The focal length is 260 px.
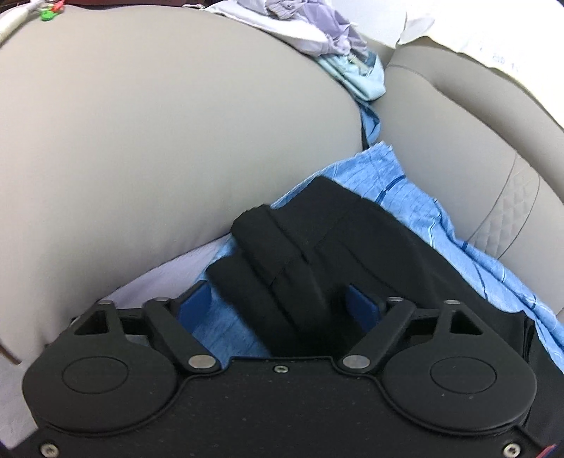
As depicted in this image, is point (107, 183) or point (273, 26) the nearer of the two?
point (107, 183)

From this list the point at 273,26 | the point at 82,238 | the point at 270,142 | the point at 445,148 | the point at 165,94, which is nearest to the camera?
the point at 82,238

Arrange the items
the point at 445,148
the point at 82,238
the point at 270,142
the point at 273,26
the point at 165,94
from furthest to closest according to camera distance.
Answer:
the point at 445,148 > the point at 273,26 > the point at 270,142 > the point at 165,94 > the point at 82,238

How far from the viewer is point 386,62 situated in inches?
20.43

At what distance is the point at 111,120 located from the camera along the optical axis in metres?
0.118

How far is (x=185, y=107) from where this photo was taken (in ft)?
0.526

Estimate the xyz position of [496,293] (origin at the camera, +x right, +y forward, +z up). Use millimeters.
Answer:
(341, 303, -111)

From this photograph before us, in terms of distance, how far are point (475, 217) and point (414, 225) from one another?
0.203 meters

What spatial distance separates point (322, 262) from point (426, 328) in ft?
0.340

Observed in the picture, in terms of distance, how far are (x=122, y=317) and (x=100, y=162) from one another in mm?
84

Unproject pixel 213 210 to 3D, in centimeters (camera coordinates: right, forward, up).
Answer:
(-5.0, 19.0, 0.9)

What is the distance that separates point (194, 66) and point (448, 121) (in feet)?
1.575

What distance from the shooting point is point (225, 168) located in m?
0.193

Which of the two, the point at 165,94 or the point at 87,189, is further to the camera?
the point at 165,94

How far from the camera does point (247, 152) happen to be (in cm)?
21.0

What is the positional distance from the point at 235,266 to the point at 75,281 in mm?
104

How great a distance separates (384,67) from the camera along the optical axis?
50.7cm

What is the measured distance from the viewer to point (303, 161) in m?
0.276

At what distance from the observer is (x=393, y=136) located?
18.32 inches

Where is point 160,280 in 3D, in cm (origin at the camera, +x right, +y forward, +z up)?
(-7.8, 15.4, -3.7)

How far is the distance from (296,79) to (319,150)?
0.092 meters

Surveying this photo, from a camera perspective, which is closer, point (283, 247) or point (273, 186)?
point (283, 247)

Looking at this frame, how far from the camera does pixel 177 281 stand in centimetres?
16.0
